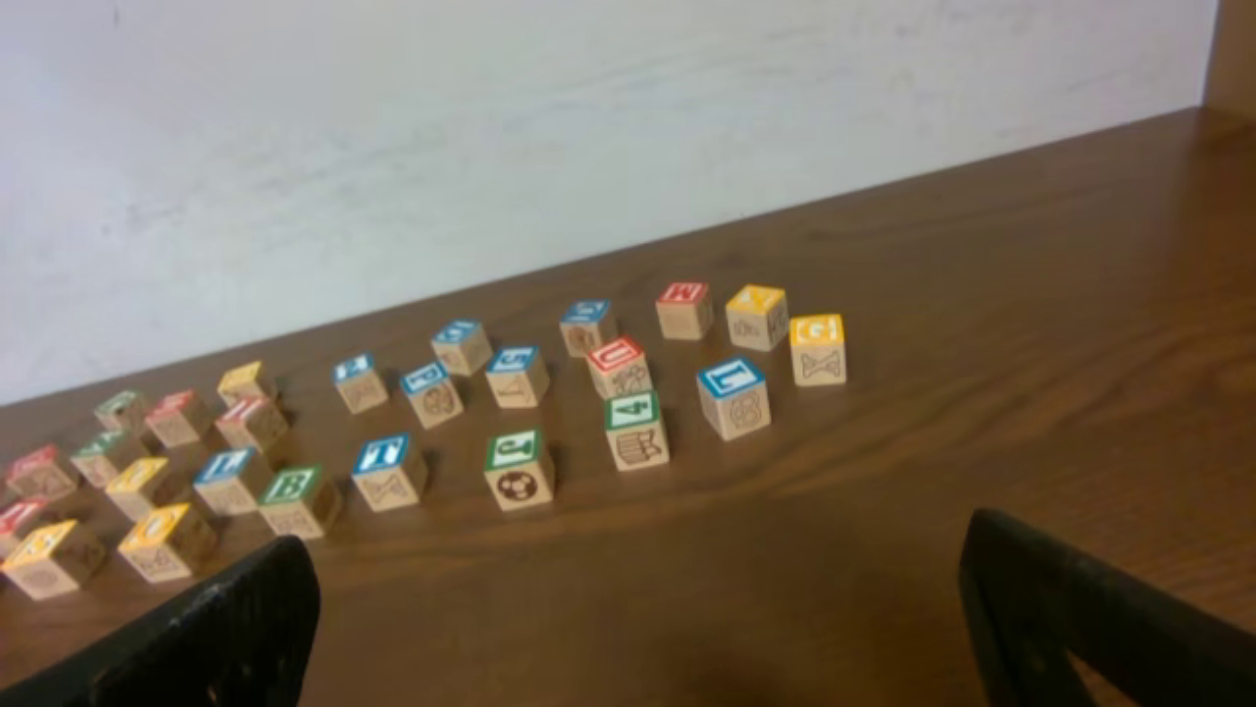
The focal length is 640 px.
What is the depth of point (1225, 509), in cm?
25.3
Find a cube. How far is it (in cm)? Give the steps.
Position in the image: (634, 413)
Endpoints: (627, 395), (643, 466)
Size in the image = sqrt((643 - 627)**2 + (466 - 395)**2) = 73 px
Actual size ~ 4.0 cm
Distance = focal length * actual size / size in the image = 640 * 4.0 / 73 = 35.1 cm
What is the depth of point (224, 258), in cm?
59.2
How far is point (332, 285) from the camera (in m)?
0.612
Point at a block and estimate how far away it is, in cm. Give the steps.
Position in the image: (731, 381)
Endpoints: (722, 364), (748, 432)
Size in the image = sqrt((748 - 722)**2 + (432 - 364)**2) = 73 px
Actual size ~ 4.0 cm
Distance = focal length * actual size / size in the image = 640 * 4.0 / 73 = 35.1 cm
